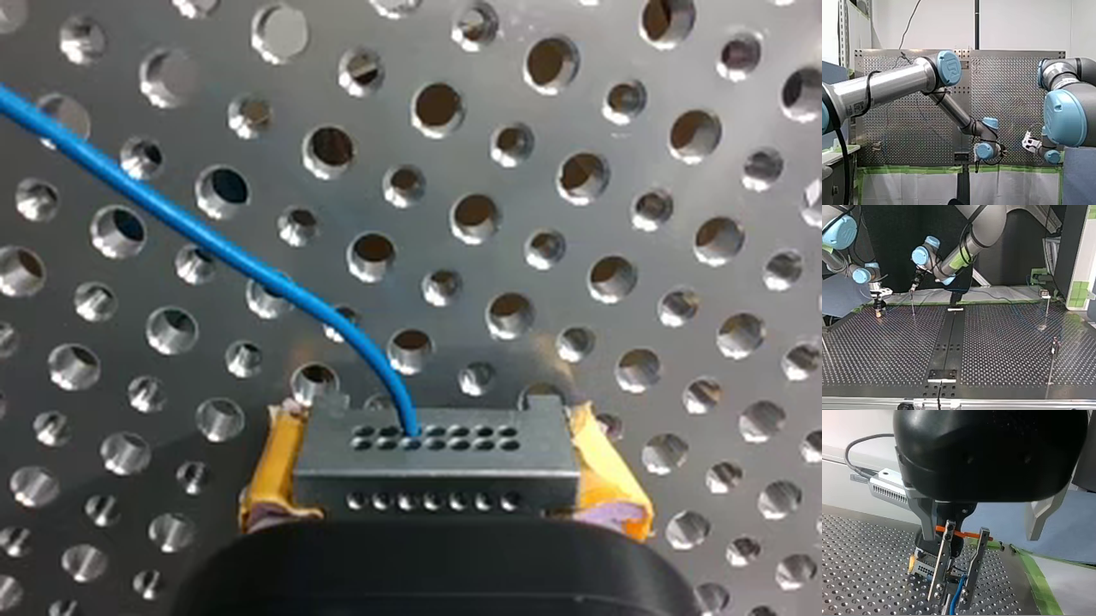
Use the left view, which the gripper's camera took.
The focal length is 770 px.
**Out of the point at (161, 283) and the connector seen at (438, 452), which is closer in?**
The connector seen at (438, 452).

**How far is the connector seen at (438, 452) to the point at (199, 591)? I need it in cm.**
4.3 cm.

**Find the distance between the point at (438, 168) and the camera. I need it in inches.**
5.4 in.

